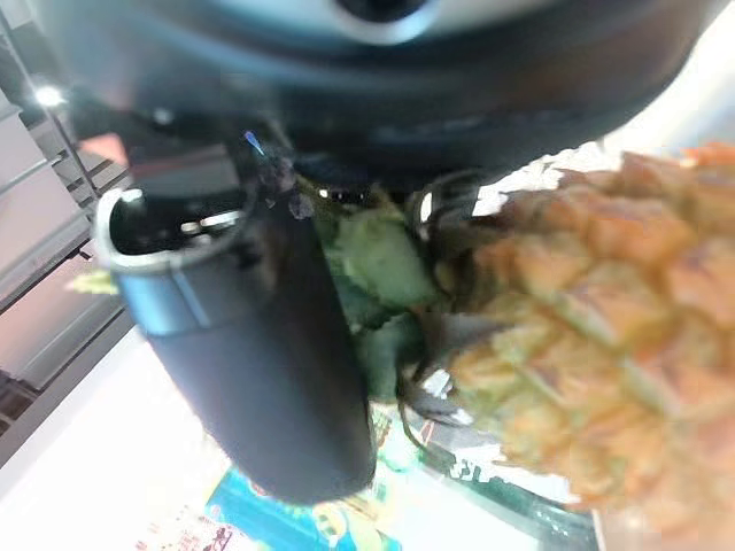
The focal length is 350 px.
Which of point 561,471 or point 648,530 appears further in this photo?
point 648,530

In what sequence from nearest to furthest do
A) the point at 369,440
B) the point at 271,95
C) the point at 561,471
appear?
the point at 271,95
the point at 561,471
the point at 369,440

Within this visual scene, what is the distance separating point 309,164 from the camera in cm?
6.0

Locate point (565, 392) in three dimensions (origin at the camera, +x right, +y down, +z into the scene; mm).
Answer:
(35, 18, 59)

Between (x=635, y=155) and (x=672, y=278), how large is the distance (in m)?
0.031

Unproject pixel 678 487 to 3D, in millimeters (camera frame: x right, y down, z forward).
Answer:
(55, 35, 59)

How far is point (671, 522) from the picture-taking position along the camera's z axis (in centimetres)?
6.1

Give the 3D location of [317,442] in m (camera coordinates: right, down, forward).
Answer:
(-0.010, 0.034, 0.074)

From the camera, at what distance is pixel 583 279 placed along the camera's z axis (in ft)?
0.229

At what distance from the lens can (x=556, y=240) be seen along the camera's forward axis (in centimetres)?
7.5

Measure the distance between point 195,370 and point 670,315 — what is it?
3.31 inches

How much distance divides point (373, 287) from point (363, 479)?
5.6cm

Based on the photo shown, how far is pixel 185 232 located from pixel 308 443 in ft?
0.161

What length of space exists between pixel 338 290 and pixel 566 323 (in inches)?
1.85

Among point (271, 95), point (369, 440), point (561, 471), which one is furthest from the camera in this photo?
point (369, 440)

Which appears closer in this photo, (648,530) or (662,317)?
(662,317)

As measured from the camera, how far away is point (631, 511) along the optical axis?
63 mm

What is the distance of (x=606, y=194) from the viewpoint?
7.3 centimetres

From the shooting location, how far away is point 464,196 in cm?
7.7

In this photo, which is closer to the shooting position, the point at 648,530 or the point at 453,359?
the point at 453,359

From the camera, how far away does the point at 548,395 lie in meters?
0.062

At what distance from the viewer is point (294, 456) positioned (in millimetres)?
76

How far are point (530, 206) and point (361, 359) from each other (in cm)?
5.0
